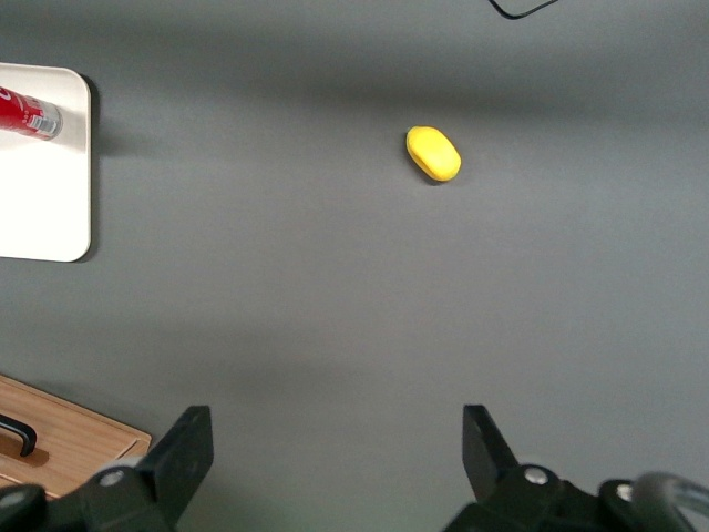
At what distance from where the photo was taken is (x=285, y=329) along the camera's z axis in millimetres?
606

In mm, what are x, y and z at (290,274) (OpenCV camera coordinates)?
(-95, 16, 593)

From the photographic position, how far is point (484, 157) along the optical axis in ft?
1.88

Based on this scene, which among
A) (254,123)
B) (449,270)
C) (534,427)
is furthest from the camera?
(534,427)

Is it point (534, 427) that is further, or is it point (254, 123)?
point (534, 427)

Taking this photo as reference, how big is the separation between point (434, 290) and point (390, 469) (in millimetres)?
275

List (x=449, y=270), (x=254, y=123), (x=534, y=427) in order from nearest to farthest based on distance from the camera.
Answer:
(x=254, y=123)
(x=449, y=270)
(x=534, y=427)

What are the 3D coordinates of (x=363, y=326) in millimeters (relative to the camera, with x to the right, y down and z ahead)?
(4, 88, 608)

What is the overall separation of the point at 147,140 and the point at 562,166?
1.750 ft

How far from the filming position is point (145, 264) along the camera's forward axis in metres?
0.59

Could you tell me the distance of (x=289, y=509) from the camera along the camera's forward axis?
65.5 centimetres

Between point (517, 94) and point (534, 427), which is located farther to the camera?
point (534, 427)

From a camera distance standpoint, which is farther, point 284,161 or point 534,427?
point 534,427

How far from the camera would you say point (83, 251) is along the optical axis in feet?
1.89

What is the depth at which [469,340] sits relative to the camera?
61.7 centimetres

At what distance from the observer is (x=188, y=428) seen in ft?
0.41

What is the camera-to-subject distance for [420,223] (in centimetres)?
58.5

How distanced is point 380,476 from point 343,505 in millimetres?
73

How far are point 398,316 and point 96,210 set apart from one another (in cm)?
42.0

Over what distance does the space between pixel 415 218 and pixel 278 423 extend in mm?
349

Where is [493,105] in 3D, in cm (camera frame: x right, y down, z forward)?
(16.9, -20.1, 56.4)

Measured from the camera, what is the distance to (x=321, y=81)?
55.2cm

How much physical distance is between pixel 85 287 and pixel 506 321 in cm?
57.4
